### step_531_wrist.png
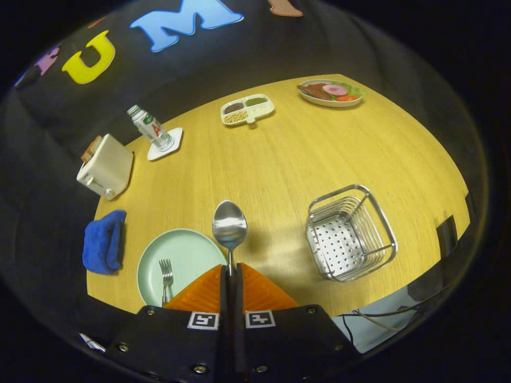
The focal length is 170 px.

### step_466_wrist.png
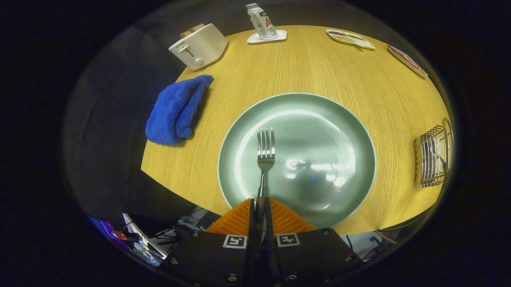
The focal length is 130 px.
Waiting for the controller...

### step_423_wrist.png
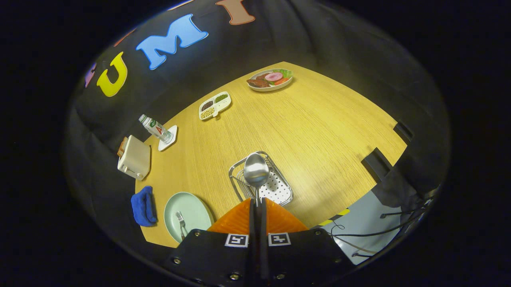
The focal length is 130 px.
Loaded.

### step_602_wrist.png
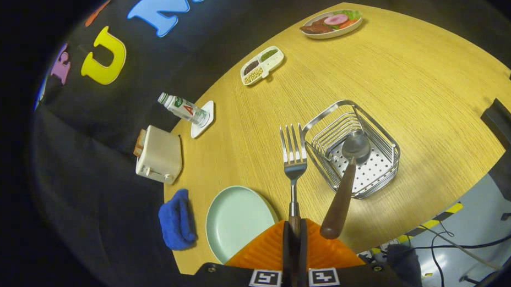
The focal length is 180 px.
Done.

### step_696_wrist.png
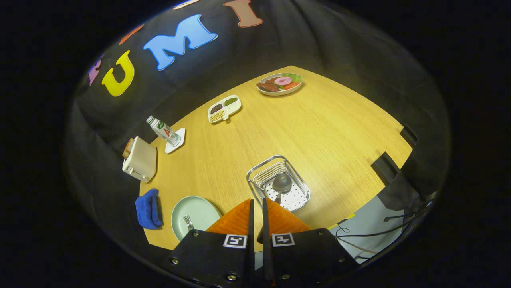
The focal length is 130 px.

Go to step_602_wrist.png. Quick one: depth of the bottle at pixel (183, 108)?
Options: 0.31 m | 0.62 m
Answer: 0.62 m
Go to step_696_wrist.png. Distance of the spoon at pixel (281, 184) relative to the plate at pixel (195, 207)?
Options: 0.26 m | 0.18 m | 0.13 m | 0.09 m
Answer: 0.26 m
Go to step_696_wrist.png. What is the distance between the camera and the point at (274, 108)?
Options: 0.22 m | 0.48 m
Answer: 0.48 m
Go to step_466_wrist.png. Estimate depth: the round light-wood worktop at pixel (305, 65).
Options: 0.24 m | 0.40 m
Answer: 0.24 m
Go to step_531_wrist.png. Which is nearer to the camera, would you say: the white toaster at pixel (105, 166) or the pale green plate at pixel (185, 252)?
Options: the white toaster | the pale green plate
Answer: the pale green plate
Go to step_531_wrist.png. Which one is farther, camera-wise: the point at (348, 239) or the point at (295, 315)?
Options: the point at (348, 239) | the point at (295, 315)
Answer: the point at (348, 239)
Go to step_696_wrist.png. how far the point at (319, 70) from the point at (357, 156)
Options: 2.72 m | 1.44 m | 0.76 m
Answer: 0.76 m
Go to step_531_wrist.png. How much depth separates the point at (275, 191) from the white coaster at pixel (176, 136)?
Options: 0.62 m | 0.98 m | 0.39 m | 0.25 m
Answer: 0.25 m
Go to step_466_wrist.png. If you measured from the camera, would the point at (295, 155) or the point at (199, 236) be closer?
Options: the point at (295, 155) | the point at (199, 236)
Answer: the point at (199, 236)
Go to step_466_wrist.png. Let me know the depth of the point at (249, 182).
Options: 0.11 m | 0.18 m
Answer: 0.18 m
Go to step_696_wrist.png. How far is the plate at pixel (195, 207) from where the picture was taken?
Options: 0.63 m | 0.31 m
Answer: 0.31 m
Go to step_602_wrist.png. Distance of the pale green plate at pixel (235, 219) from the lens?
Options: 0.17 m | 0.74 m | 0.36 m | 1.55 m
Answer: 0.36 m
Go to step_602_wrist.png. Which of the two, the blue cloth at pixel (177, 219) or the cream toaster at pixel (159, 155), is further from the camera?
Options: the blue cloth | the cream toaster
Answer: the cream toaster
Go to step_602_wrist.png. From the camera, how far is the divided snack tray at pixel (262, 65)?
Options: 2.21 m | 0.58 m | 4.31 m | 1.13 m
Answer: 0.58 m
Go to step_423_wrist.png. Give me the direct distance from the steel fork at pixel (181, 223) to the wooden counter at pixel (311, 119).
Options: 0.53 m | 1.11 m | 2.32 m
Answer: 0.53 m
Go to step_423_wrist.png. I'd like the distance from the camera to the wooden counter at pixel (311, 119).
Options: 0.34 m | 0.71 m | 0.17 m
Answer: 0.34 m
